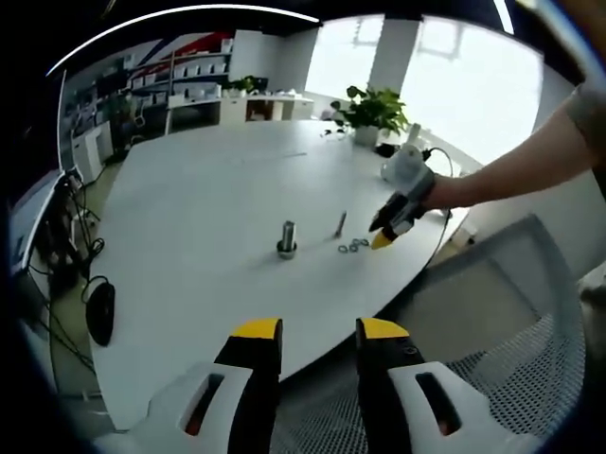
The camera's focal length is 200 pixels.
**Question:** what depth is the potted plant at (371, 111) at
Give it in centimetres.
**Answer:** It's about 85.6 centimeters away.

**Question:** The washers at (352, 247) from the potted plant at (371, 111), distance? Give it in centimetres.
**Answer:** I'd say 81.3 centimeters.

**Question:** So how far away from us is the washers at (352, 247) in this picture? Give it in centimetres.
**Answer:** Roughly 39.5 centimeters.

**Question:** Work out how far the point at (408, 96) is from the camera's viewpoint. Give it in centimetres.
**Answer:** Around 200.1 centimeters.

**Question:** Let me know the depth of the point at (388, 279). Give it in centimetres.
**Answer:** Close to 34.8 centimeters.

**Question:** closest to cam between the point at (290, 270) and the point at (203, 345)?
**Answer:** It looks like the point at (203, 345) is nearer.

